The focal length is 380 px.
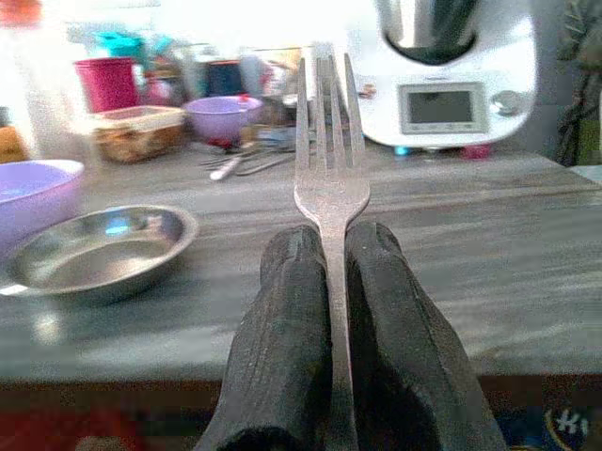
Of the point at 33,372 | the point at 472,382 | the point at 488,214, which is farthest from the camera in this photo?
the point at 488,214

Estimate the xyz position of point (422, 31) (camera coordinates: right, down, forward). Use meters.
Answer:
(0.185, -0.287, 0.576)

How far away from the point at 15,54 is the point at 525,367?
0.578 metres

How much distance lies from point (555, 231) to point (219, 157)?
46.2cm

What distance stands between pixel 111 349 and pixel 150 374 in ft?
0.101

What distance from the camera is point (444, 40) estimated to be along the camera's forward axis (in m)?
0.573

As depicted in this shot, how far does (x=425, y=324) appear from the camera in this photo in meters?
0.062

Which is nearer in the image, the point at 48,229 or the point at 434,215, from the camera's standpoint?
the point at 48,229

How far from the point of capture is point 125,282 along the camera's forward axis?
0.262 metres

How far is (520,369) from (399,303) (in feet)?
0.662

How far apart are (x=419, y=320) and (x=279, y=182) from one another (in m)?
0.433

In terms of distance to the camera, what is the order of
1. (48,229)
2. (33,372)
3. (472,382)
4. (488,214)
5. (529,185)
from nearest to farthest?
(472,382) → (33,372) → (48,229) → (488,214) → (529,185)

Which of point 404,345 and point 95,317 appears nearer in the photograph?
point 404,345

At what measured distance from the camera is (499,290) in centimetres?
26.6

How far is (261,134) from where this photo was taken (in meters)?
0.690

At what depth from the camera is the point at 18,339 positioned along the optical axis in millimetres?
249

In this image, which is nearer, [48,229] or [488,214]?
[48,229]

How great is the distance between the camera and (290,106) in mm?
721

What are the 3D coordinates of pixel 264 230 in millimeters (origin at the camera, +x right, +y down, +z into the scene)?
(-35, 10, 369)

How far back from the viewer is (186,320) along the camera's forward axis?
255 mm

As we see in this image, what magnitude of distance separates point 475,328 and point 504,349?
1.9 centimetres

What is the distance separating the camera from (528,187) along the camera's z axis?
1.431 feet

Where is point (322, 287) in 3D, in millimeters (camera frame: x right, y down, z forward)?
(4, 12, 69)
